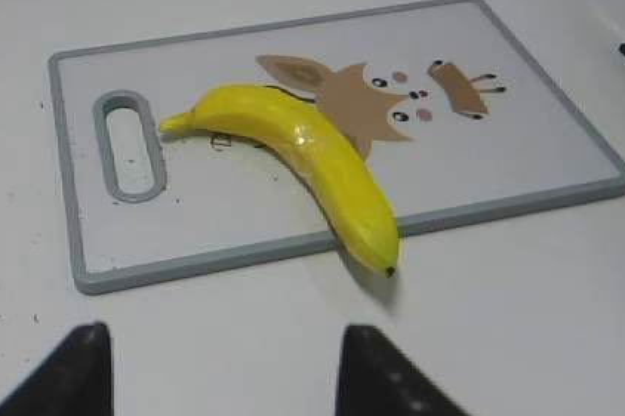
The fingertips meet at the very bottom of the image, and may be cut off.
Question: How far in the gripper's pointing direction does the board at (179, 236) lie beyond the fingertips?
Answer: 30.7 cm

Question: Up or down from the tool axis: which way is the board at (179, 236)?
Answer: Down

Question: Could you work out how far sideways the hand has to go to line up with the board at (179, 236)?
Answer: Left: 2.2 cm

